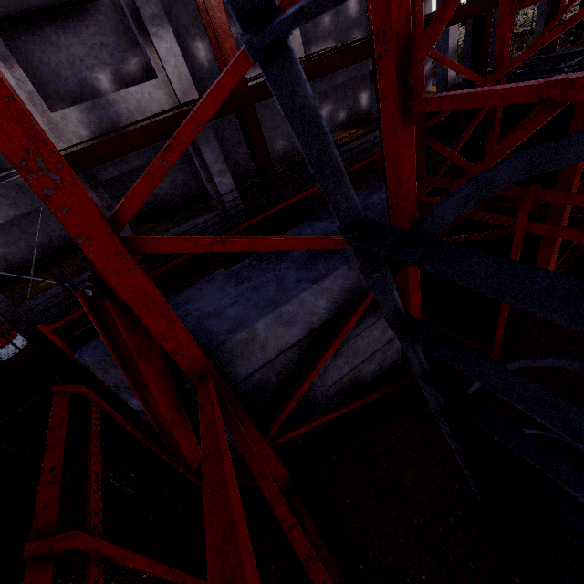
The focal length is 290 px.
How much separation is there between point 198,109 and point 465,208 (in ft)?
4.99

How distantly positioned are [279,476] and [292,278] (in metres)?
2.33

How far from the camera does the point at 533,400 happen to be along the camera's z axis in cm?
51

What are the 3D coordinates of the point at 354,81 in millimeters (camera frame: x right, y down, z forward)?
(3335, -11221, 15578)

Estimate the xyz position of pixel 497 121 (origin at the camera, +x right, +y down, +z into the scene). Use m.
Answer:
(4.33, -3.58, 6.15)

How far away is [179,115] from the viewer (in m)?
5.47

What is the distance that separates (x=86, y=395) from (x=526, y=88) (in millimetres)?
3851

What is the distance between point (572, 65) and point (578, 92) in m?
6.39

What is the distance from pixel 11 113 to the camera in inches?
47.8

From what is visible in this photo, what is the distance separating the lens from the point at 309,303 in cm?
292

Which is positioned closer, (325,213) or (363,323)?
(363,323)

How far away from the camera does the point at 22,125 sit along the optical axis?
1244 mm

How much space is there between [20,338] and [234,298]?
5.95m

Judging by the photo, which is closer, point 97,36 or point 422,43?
point 422,43

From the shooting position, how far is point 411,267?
3113 mm

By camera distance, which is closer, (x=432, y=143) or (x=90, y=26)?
(x=432, y=143)

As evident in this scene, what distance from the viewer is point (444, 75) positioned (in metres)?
13.5

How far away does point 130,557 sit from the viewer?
1933 millimetres

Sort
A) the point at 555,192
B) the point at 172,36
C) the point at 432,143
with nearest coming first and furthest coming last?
the point at 555,192 < the point at 432,143 < the point at 172,36

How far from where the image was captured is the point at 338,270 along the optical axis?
2945 millimetres

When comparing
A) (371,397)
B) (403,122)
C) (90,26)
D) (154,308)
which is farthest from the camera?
(90,26)

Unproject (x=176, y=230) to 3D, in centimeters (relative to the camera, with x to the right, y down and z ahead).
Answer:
(-400, -214, 1012)

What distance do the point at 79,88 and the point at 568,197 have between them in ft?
46.5
